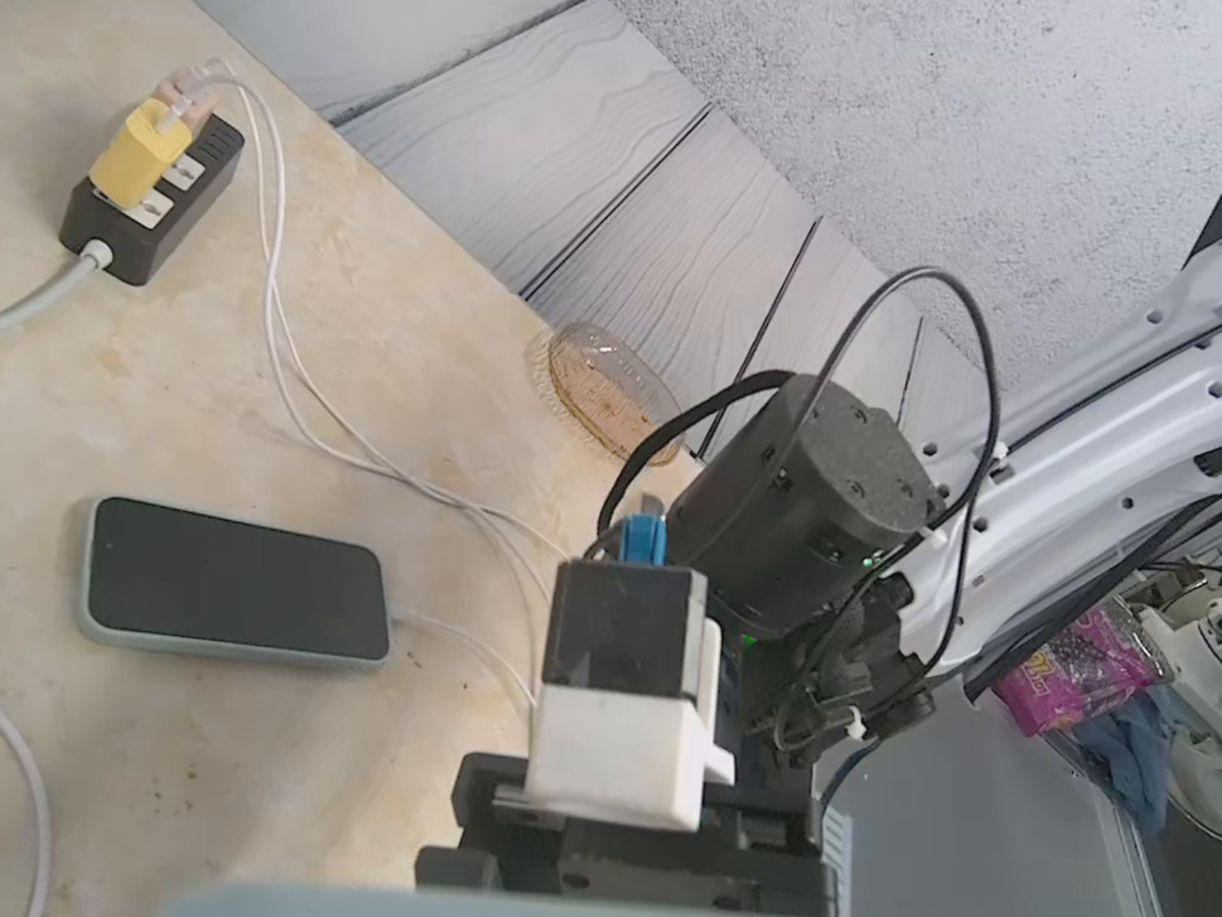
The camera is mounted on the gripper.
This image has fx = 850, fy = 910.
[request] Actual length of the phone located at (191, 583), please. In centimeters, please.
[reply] Looks like 14.5cm.
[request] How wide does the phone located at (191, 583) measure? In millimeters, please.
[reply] 67mm or so.
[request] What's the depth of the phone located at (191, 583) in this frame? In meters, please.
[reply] 0.398m.
